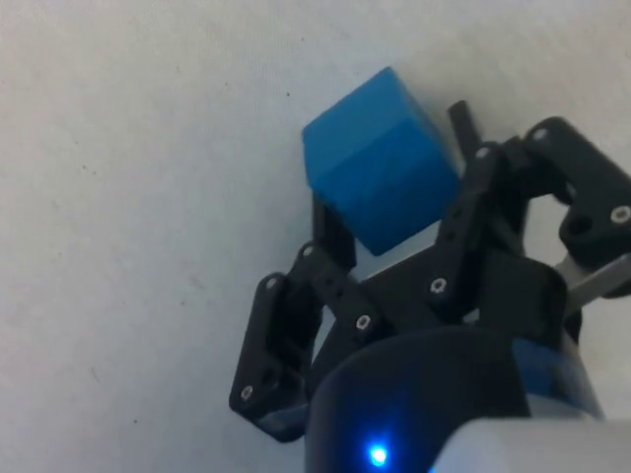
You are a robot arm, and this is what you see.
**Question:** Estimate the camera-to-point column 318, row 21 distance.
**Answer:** 9.6 inches

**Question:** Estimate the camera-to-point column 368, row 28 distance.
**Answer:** 9.7 inches

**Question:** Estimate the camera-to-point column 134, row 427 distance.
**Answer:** 15.8 inches

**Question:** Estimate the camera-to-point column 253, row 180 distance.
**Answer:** 11.3 inches

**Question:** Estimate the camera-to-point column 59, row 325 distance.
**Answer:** 13.4 inches

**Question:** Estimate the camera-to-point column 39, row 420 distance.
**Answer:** 15.4 inches

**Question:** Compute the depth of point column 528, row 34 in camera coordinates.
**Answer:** 9.9 inches

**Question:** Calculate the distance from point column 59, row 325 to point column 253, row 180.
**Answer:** 5.8 inches

